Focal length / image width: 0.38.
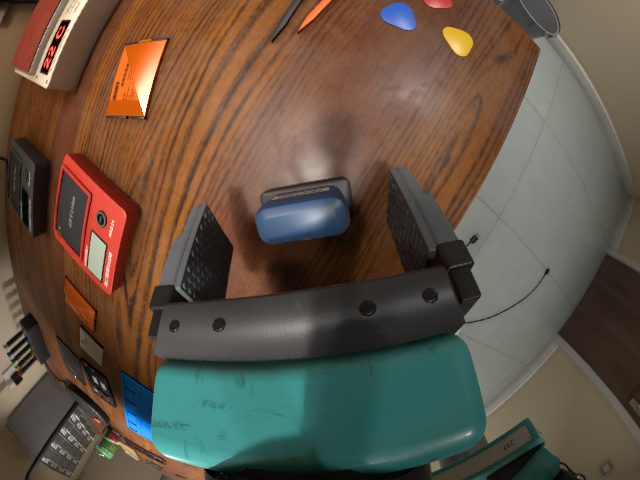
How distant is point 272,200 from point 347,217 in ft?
0.14

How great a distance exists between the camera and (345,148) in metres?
0.16

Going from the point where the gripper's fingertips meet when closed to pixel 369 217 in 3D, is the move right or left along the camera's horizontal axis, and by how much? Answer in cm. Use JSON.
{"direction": "right", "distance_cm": 4.7}

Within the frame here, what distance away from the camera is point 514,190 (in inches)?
34.66

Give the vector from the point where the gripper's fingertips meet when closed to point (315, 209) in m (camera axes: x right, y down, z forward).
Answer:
(0.008, 0.001, -0.016)

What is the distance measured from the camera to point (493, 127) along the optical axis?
0.15m

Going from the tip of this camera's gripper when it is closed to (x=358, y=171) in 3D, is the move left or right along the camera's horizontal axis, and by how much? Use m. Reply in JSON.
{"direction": "right", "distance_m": 0.038}

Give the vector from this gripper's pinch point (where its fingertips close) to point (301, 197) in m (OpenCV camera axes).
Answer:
(0.001, -0.006, -0.012)

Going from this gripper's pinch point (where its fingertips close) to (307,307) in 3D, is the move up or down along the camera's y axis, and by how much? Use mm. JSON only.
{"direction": "down", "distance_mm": 34}

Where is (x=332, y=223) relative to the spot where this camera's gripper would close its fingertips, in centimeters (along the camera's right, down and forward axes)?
(1.6, 0.7, -1.4)

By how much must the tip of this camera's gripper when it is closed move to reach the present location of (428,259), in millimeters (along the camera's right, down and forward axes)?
(50, 22, -48)

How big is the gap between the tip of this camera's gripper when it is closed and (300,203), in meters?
0.01

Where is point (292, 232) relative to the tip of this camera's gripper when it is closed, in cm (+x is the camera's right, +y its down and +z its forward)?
(-0.3, 1.2, -1.2)

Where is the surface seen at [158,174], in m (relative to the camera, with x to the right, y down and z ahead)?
(-0.136, -0.055, 0.168)

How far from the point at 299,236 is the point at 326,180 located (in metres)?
0.05

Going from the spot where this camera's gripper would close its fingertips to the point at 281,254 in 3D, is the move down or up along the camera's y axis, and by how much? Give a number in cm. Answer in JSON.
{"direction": "down", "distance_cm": 2.7}

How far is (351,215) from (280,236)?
0.06 m

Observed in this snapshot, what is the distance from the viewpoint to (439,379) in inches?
1.80

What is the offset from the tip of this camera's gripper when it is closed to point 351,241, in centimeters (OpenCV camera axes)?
(3.4, 1.7, 5.4)

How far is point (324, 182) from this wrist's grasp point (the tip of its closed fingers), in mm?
33
